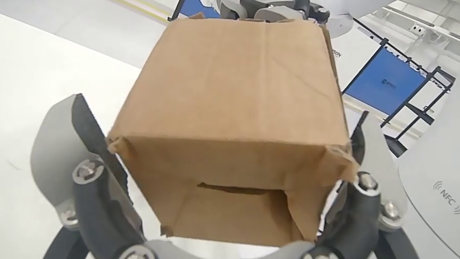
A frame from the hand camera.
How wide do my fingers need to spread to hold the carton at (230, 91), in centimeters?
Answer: roughly 7.3 centimeters
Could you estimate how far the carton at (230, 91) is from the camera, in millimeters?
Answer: roughly 83 millimeters
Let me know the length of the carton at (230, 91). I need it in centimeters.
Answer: roughly 10.4 centimeters
